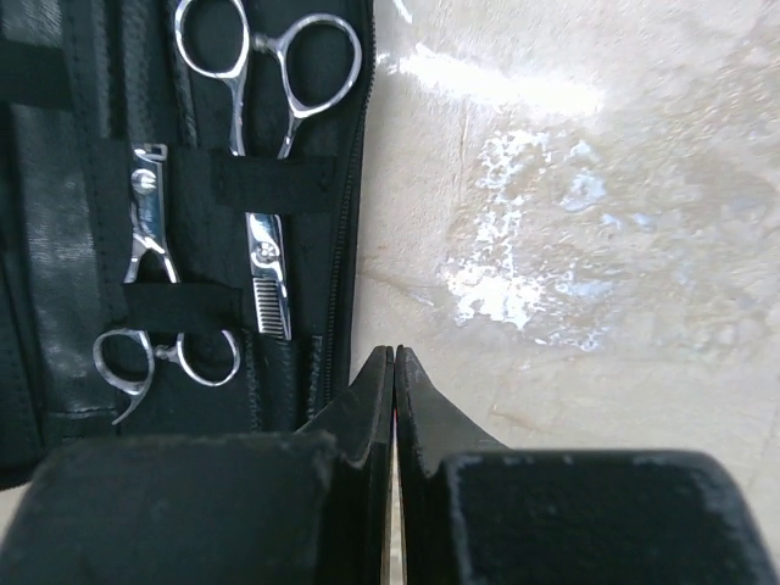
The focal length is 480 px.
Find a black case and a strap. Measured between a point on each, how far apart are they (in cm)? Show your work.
Black case: pixel (99, 82), depth ≈ 14.8 cm
Strap: pixel (161, 307), depth ≈ 17.5 cm
Gap across the image ≈ 7.1 cm
Depth gap = 17.5 - 14.8 = 2.7 cm
Total distance = sqrt(gap across the image^2 + depth gap^2) = sqrt(7.1^2 + 2.7^2) = 7.6 cm
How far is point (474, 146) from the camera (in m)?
0.168
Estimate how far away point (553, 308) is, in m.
0.192
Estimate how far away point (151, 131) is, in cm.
15.3
